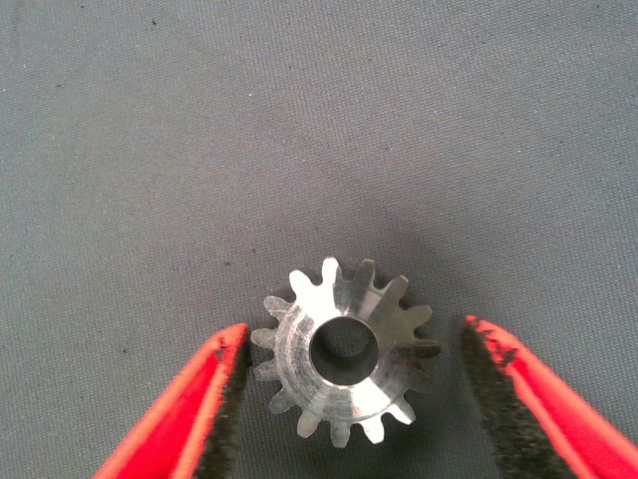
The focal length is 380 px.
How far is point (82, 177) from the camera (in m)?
0.109
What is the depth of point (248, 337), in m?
0.095
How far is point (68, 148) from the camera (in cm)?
11.0
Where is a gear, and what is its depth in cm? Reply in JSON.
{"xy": [337, 389], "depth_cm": 8.2}
